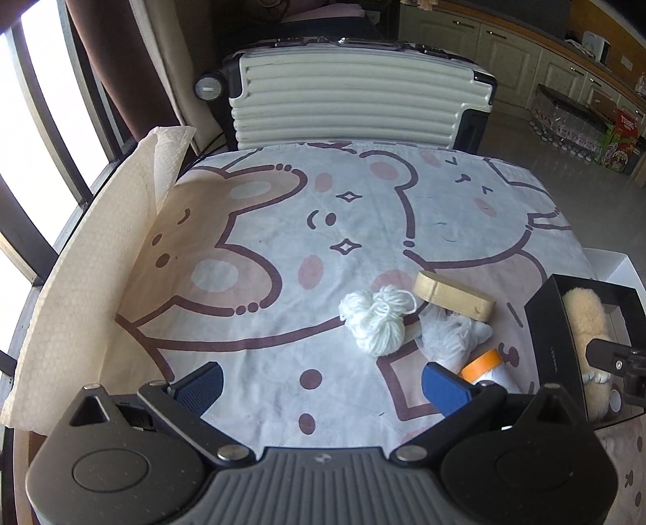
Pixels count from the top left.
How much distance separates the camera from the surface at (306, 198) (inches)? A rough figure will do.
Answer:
Estimated at 17 inches.
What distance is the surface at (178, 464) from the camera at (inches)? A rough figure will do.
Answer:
Its depth is about 2 inches.
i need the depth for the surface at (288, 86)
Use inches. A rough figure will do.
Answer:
Looks like 16 inches.
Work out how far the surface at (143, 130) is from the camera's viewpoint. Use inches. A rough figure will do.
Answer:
Maybe 16 inches.
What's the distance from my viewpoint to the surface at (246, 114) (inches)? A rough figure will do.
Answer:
Approximately 18 inches.
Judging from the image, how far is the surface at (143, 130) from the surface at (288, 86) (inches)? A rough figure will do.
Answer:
Roughly 10 inches in a straight line.
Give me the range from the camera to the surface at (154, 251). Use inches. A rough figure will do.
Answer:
It's roughly 15 inches from the lens.
